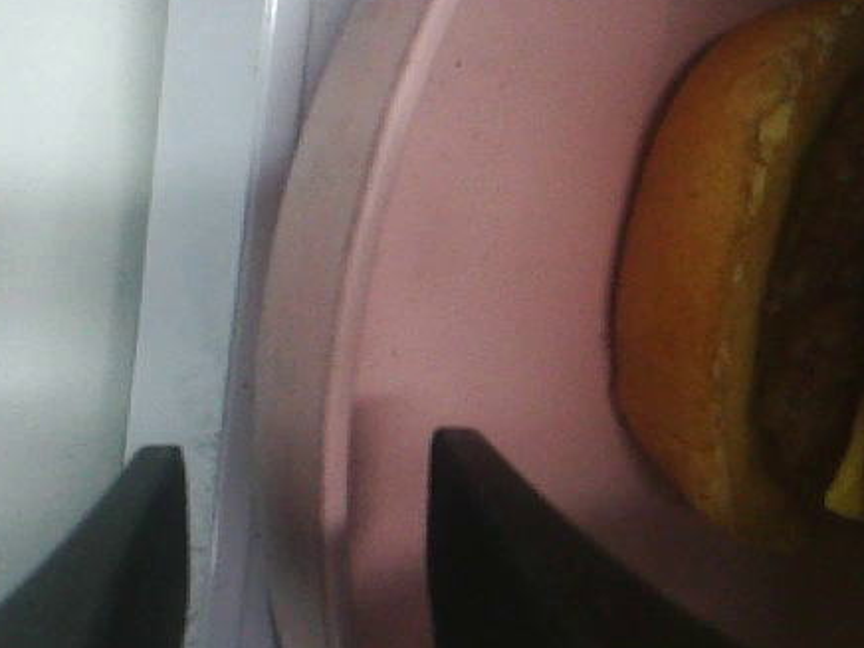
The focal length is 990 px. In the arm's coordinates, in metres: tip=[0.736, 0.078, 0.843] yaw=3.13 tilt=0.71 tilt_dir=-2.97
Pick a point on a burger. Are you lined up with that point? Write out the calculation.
Burger: at (730, 268)
Going straight down, the gripper lands at: (329, 581)
Gap right in the image ≈ 0.095 m
Gap up in the image ≈ 0.022 m
Image right, in the arm's axes = (cos(yaw), sin(yaw)) = (cos(3.13), sin(3.13)) = (-1.000, 0.012)
Image up, in the arm's axes = (-sin(yaw), cos(yaw)) = (-0.012, -1.000)
Move = gap right × image right + gap up × image up = 0.095 × (-1.000, 0.012) + 0.022 × (-0.012, -1.000) = (-0.095, -0.021) m
Target = tip + move = (0.736, 0.078) + (-0.095, -0.021) = (0.641, 0.057) m
Distance to move = √((-0.095)² + (-0.021)²) = 0.097 m
Lined up (within 0.02 m)? 0.097 ≥ 0.02, so no
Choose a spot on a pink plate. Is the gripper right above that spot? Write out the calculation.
Pink plate: at (492, 109)
Going straight down, the gripper lands at: (329, 581)
Gap right in the image ≈ 0.061 m
Gap up in the image ≈ 0.049 m
Image right, in the arm's axes = (cos(yaw), sin(yaw)) = (cos(3.13), sin(3.13)) = (-1.000, 0.012)
Image up, in the arm's axes = (-sin(yaw), cos(yaw)) = (-0.012, -1.000)
Move = gap right × image right + gap up × image up = 0.061 × (-1.000, 0.012) + 0.049 × (-0.012, -1.000) = (-0.062, -0.048) m
Target = tip + move = (0.736, 0.078) + (-0.062, -0.048) = (0.674, 0.030) m
Distance to move = √((-0.062)² + (-0.048)²) = 0.078 m
Lined up (within 0.02 m)? 0.078 ≥ 0.02, so no
